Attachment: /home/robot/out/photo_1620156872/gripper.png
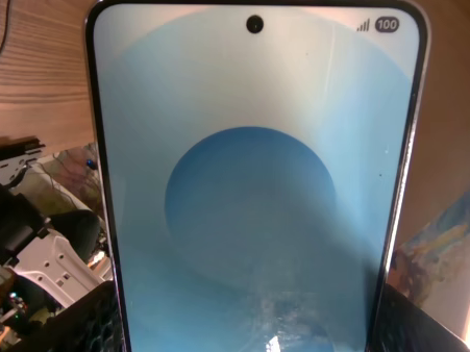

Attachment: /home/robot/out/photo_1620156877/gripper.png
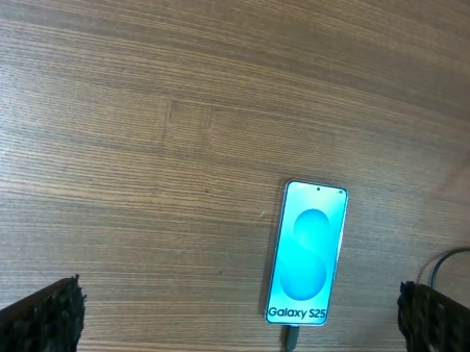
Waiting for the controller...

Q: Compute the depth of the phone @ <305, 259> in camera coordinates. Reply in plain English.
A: The depth is 341 mm.
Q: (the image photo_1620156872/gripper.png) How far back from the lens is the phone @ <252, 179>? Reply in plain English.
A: That's 80 mm.
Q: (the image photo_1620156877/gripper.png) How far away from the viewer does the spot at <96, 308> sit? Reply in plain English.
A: Roughly 299 mm.
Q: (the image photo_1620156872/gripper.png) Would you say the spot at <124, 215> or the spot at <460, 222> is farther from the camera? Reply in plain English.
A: The spot at <460, 222>, I'd say.
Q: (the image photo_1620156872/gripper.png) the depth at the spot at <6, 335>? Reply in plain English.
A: That's 1577 mm.
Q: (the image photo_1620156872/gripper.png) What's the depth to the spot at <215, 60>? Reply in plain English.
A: About 72 mm from the camera.
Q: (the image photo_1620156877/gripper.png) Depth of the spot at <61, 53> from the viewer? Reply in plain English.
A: I'd say 285 mm.
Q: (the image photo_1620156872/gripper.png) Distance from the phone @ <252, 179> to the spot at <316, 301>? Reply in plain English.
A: I'd say 38 mm.
